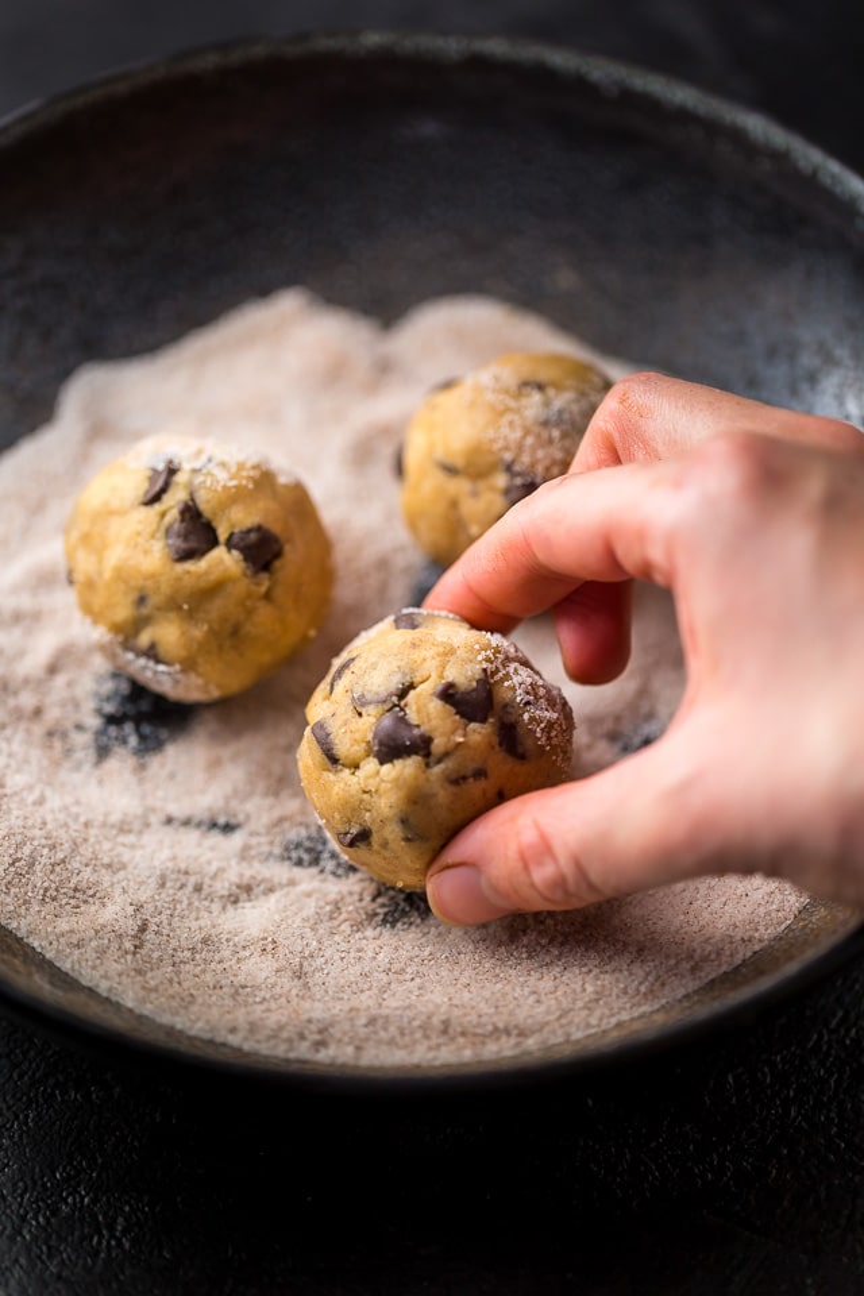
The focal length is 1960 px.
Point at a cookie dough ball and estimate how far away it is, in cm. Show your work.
Pixel: (425, 740)
Endpoints: (320, 818), (528, 662)
Apparent size = sqrt((528 - 320)**2 + (818 - 662)**2) = 260 px
Physical size ~ 3.9 cm
Depth = focal length * physical size / apparent size = 1960 * 3.9 / 260 = 29.4 cm
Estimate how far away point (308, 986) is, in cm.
29.1
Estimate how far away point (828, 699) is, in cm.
23.7
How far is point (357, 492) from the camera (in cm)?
36.8
